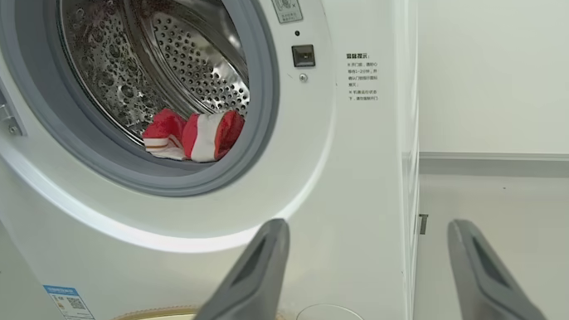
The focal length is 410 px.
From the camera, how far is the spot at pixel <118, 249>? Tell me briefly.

Roughly 23 inches from the viewpoint.

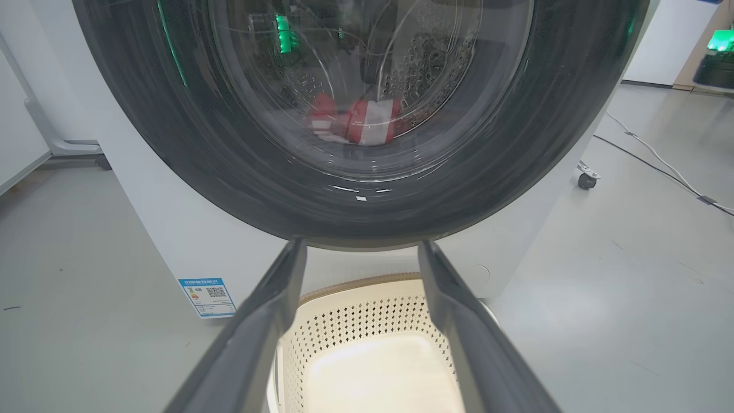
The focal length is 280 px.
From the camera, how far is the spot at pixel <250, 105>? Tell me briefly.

Roughly 11 inches from the viewpoint.

